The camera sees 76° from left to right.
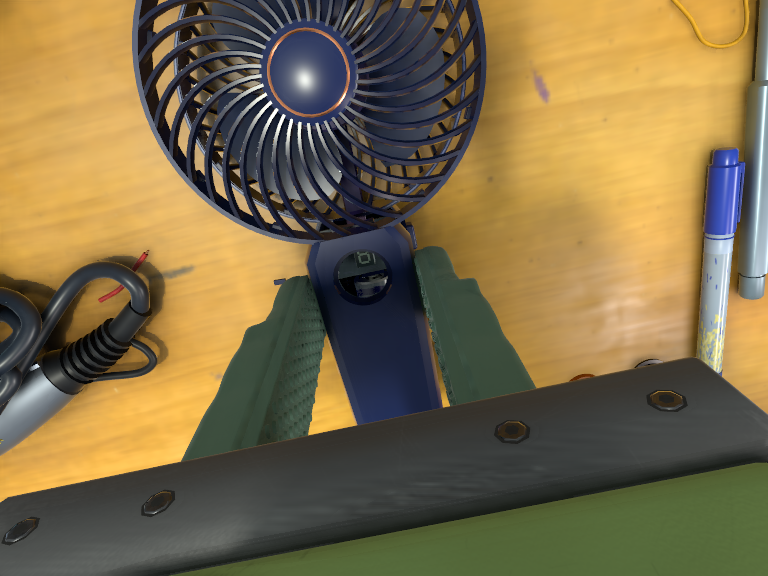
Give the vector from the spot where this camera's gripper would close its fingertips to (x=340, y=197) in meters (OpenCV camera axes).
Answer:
(-0.013, -0.041, 0.032)

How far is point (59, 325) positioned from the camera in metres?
0.237

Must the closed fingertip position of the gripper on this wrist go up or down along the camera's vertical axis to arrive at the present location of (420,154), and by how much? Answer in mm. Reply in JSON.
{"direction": "up", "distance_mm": 56}

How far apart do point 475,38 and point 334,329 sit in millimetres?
107

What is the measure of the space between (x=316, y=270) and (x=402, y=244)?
3.1 centimetres

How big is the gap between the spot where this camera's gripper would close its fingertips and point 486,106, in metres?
0.093

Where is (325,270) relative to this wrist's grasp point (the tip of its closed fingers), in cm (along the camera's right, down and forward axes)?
(-1.5, -0.7, -1.4)

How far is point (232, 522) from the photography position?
6.3cm

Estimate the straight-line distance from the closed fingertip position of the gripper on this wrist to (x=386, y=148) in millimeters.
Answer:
58

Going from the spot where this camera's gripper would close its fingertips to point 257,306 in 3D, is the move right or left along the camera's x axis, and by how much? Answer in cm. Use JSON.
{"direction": "left", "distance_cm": 5.5}

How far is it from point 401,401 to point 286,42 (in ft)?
0.425

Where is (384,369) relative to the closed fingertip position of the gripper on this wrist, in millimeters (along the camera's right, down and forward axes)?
(6, 30, 1)

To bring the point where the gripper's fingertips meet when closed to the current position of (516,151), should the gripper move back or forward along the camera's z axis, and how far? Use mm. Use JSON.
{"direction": "forward", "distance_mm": 27}

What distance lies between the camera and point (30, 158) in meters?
0.210

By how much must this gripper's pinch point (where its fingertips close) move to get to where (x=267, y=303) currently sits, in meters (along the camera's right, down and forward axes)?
(-0.050, 0.006, 0.049)

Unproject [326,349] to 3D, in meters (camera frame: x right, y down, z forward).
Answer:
(-0.028, 0.030, 0.244)

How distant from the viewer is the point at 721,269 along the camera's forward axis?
22.2cm

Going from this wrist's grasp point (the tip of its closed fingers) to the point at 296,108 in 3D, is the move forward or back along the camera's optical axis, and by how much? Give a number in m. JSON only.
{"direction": "back", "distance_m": 0.040}

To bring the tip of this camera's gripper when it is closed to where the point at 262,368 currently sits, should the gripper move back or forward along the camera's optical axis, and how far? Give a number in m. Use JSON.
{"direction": "back", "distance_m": 0.064}

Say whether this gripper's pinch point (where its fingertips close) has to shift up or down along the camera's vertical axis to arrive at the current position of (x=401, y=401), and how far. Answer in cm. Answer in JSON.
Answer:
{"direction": "down", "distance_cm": 4.3}
